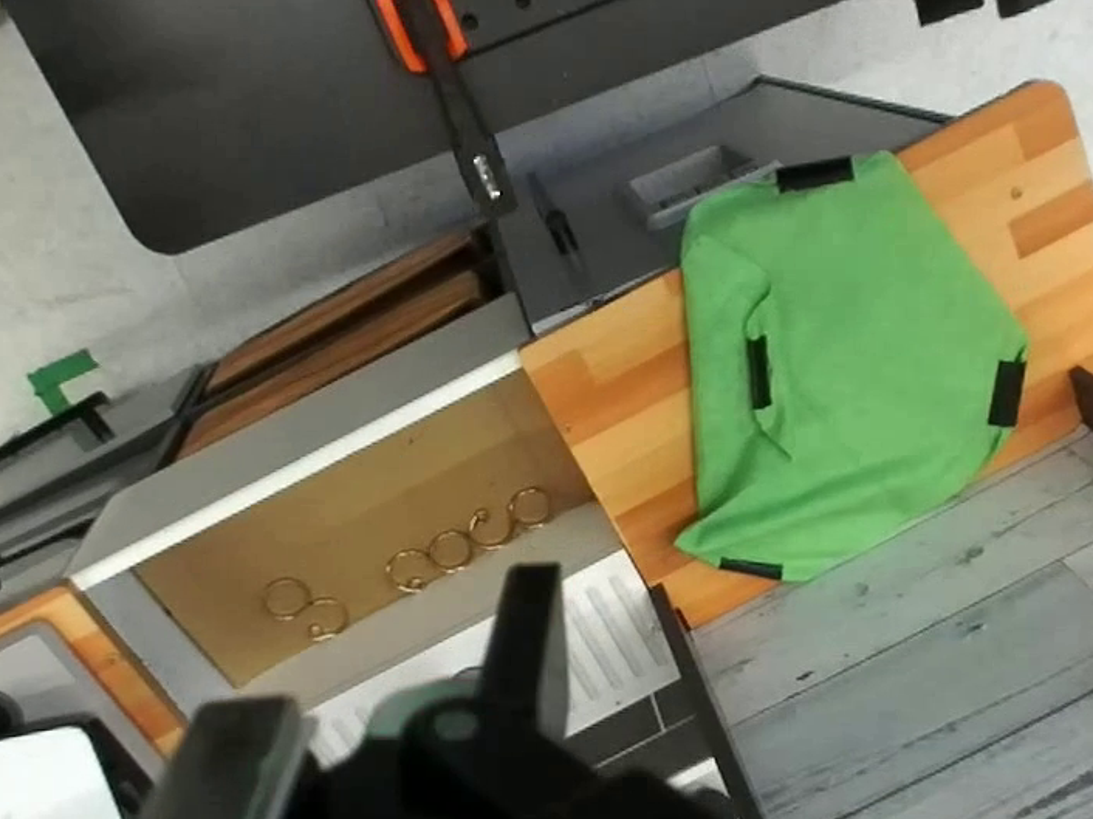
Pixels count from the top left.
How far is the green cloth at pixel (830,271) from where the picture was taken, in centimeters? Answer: 73.8 cm.
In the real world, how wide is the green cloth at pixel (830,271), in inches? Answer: 8.4 in.
